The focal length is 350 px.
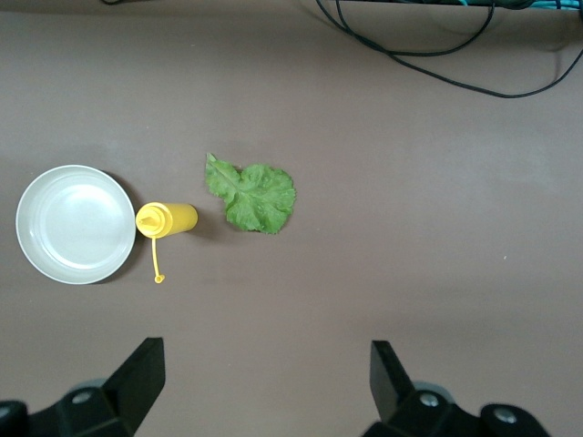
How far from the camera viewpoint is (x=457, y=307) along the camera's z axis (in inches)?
23.92

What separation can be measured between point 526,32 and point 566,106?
14.1cm

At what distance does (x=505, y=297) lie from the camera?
1.990 feet

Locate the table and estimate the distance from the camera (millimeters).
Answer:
[263,391], 615 millimeters

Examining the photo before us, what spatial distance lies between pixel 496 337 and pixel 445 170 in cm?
30.5

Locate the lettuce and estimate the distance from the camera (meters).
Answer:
(256, 196), 0.590 meters

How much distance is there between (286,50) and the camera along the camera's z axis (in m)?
0.588

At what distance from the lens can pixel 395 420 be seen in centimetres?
9.5

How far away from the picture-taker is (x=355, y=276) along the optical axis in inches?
23.84

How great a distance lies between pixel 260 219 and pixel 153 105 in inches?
10.43

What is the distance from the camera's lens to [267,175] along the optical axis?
1.934 feet

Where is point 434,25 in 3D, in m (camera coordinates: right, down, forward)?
(0.236, -0.326, 0.587)

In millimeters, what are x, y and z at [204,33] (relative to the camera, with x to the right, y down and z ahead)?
(-150, -313, 586)

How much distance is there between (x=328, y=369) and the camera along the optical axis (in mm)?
613

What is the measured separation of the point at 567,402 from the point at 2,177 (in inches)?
41.52

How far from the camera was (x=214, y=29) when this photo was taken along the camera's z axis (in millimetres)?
586
